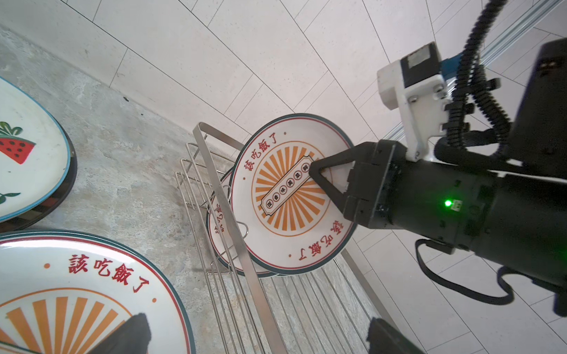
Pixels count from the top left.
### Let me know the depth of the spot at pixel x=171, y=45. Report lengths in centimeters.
Around 47 cm.

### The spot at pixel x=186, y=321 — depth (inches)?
I'd say 8 in.

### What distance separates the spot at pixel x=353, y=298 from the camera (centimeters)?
Estimated at 64 cm.

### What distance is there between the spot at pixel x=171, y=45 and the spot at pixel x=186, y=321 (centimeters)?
Close to 48 cm.

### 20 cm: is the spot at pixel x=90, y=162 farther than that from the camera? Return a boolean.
true

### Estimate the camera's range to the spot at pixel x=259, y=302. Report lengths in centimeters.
The depth is 20 cm.

